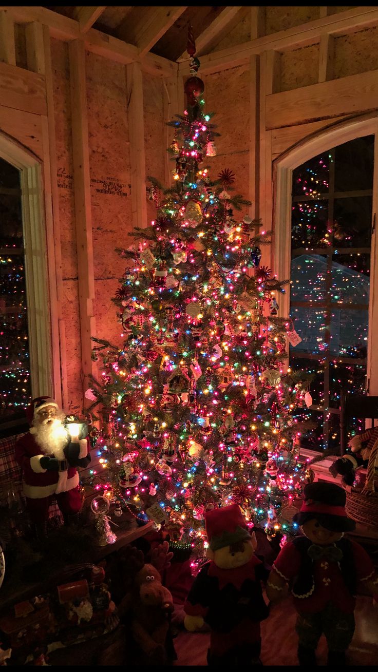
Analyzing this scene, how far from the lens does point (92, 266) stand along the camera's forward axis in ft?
13.6

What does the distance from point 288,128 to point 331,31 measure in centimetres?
73

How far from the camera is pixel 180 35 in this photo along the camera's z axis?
454cm

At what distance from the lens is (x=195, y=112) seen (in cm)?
312

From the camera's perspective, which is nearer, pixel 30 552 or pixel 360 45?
pixel 30 552

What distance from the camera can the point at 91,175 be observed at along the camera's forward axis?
165 inches

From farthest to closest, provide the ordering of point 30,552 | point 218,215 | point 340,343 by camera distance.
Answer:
point 340,343, point 218,215, point 30,552

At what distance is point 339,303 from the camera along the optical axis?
4012mm

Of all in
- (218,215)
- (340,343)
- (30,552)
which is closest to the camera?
(30,552)

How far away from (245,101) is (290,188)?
0.90 meters

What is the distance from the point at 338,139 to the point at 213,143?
127cm

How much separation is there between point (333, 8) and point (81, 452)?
3690 millimetres

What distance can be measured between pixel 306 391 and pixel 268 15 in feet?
10.4

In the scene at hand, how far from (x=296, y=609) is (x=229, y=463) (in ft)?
3.19

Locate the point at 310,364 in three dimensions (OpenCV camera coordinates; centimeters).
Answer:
(106, 25, 423)

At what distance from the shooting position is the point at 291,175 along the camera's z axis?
4211mm

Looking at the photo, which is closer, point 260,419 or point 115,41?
point 260,419

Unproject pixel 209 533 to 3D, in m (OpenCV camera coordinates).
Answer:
(0.09, 0.92, 2.25)

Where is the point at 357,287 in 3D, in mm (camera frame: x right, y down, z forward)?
(1359, -393, 3908)

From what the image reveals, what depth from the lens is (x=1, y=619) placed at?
2.29 meters

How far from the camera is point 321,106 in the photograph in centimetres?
379

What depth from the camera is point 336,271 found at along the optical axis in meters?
4.00

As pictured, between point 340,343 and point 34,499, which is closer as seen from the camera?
point 34,499
